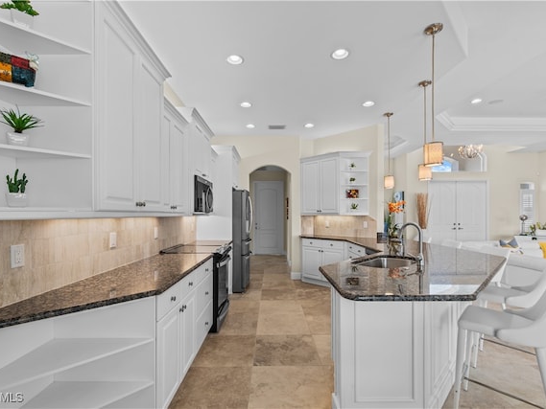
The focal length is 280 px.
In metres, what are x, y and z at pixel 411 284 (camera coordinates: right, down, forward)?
(0.84, 0.48, 1.74)

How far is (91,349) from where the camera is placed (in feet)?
5.03

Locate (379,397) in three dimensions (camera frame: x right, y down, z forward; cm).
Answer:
(64, 117, 172)

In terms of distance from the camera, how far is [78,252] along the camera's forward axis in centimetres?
186

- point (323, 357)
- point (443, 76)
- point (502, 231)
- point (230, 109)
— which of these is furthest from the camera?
point (502, 231)

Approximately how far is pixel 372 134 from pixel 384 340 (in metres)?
4.28

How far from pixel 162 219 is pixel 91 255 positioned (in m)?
1.30

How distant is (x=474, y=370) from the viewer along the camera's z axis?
2508 millimetres

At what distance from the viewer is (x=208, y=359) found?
2.61m

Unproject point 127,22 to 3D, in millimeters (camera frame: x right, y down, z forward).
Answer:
(-919, -1147, 1736)

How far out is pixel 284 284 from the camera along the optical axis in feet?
17.4

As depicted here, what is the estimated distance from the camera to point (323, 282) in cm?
523

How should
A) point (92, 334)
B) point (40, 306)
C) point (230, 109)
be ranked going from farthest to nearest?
point (230, 109) → point (92, 334) → point (40, 306)

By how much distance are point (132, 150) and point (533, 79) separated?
16.4 feet

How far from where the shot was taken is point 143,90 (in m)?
2.01

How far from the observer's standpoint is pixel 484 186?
7835 millimetres

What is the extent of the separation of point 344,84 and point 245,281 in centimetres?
334

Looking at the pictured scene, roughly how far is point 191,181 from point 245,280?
231cm

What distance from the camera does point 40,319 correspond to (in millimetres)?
1284

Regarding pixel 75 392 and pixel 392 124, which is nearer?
pixel 75 392

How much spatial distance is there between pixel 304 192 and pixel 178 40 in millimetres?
3801

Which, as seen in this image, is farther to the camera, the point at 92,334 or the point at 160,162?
the point at 160,162

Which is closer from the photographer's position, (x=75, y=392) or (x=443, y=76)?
(x=75, y=392)
